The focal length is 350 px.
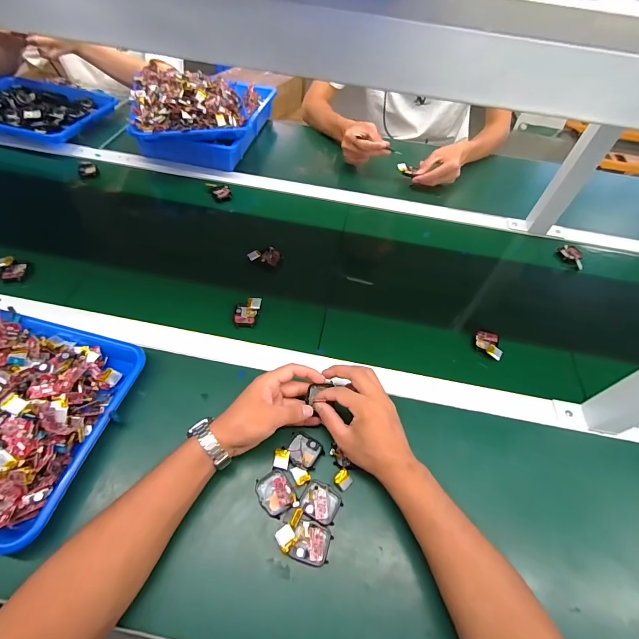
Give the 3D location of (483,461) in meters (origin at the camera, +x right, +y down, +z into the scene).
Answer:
(0.225, 0.195, 0.478)

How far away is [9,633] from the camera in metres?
0.269

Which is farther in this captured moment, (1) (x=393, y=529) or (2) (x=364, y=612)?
(1) (x=393, y=529)

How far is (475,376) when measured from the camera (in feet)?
1.785

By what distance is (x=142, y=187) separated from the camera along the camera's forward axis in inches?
42.34

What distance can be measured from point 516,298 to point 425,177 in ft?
1.072

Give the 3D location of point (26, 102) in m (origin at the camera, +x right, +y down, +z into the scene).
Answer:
(-0.678, -0.500, 0.804)

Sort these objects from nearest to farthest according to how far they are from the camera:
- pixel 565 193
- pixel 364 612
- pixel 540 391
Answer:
pixel 364 612
pixel 540 391
pixel 565 193

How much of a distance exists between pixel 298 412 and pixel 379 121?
35.47 inches

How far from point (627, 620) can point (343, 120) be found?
3.146 ft

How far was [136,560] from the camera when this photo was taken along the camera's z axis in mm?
328

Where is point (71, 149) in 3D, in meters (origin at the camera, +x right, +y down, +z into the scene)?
(-0.548, -0.376, 0.770)

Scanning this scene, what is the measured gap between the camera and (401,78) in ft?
0.788

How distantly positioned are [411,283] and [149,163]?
911 mm

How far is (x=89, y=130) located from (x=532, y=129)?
7.957 feet

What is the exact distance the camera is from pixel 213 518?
38.8 centimetres

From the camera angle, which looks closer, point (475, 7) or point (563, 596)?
point (475, 7)

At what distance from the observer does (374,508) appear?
40.8 centimetres

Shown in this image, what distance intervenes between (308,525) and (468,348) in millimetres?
351

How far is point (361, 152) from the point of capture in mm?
788

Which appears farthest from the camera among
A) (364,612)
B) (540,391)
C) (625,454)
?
(540,391)

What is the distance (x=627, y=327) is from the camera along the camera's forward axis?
1.693 ft
